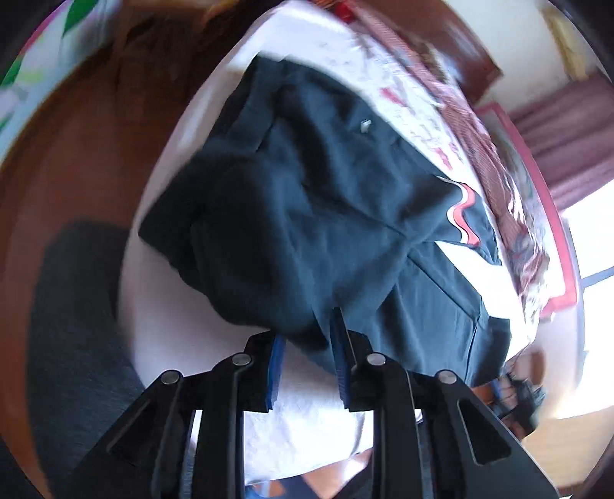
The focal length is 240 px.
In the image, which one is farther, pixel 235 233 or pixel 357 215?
pixel 357 215

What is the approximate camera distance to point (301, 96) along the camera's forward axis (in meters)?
0.223

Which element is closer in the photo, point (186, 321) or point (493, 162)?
point (186, 321)

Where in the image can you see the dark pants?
(325, 215)

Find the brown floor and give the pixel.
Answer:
(77,161)

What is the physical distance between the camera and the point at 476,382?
1.155 ft

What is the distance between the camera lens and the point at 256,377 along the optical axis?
7.0 centimetres

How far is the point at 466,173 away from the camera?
2.227ft

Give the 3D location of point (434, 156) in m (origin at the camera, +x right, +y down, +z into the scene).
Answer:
(0.341, -0.268, 0.516)

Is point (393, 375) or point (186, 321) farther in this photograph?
point (186, 321)

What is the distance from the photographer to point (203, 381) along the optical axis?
2.64 inches

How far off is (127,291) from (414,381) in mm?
178

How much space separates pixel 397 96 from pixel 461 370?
2.442ft

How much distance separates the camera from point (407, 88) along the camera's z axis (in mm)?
696

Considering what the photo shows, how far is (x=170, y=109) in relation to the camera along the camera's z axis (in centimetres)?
71.6

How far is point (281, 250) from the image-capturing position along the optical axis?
0.434 feet

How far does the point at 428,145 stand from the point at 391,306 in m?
0.508

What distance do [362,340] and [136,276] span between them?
155 millimetres

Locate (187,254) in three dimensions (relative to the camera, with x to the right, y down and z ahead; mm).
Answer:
(-84, -2, 152)
